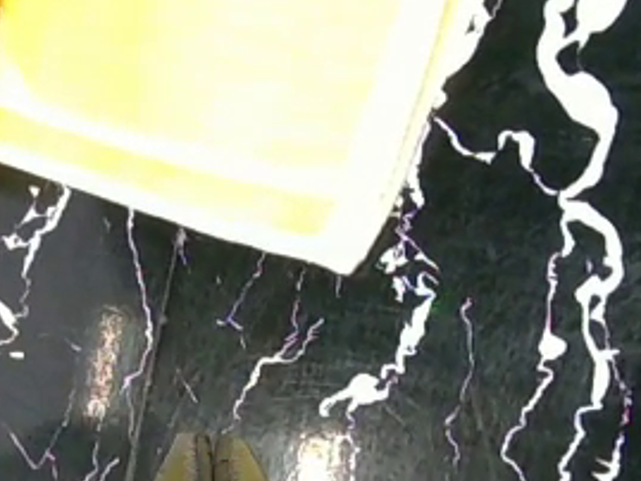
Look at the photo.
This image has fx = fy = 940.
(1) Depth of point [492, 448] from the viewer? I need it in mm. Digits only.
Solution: 269
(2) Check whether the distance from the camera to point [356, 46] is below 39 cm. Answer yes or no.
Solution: Yes.
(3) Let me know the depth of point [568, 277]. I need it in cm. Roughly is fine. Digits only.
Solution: 27
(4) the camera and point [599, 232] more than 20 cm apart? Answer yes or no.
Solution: Yes.
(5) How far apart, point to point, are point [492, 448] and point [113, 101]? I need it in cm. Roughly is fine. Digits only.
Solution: 18
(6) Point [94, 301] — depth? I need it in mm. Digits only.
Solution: 329
